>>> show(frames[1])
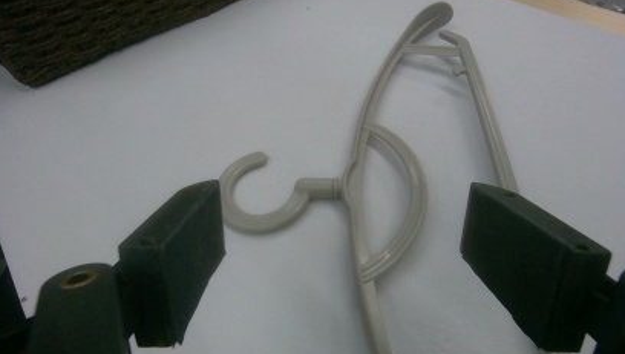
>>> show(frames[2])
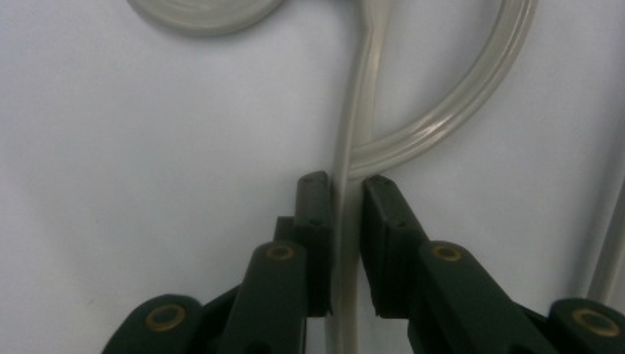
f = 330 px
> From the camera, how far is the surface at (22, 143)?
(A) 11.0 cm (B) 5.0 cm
(A)
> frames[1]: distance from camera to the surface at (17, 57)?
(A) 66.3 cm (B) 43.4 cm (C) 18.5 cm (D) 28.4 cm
(D)
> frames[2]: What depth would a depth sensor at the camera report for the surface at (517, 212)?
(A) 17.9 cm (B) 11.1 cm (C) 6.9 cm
(B)
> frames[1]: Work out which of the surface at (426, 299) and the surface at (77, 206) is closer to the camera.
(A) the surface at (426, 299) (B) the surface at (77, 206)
(A)
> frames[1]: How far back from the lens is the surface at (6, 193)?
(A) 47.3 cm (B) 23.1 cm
(B)
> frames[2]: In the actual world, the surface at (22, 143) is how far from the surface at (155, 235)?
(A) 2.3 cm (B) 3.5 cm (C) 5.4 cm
(C)
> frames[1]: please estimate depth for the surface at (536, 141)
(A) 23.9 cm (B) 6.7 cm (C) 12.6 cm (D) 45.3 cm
(A)
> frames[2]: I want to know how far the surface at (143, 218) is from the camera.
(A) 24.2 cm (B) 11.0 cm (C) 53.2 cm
(B)
